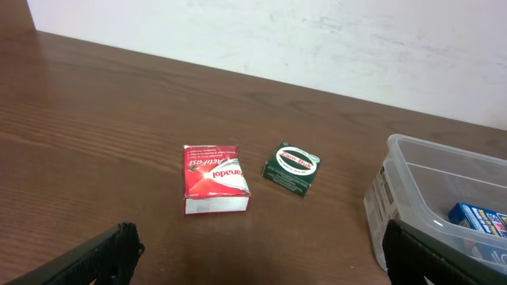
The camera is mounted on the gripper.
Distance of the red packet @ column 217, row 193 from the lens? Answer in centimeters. about 26.7 cm
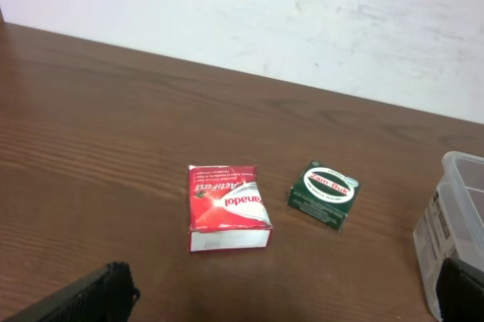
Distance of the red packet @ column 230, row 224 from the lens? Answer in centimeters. about 26.7 cm
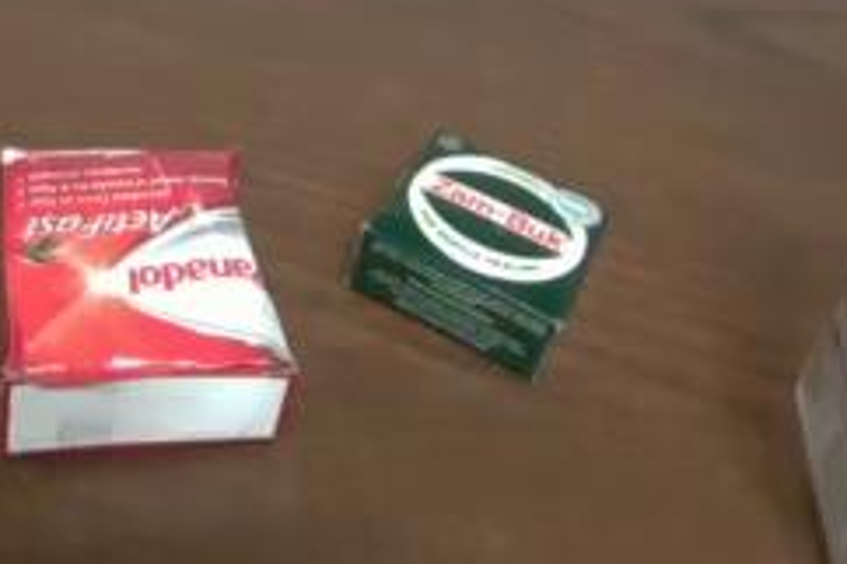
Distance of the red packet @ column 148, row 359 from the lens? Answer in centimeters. about 26.7 cm
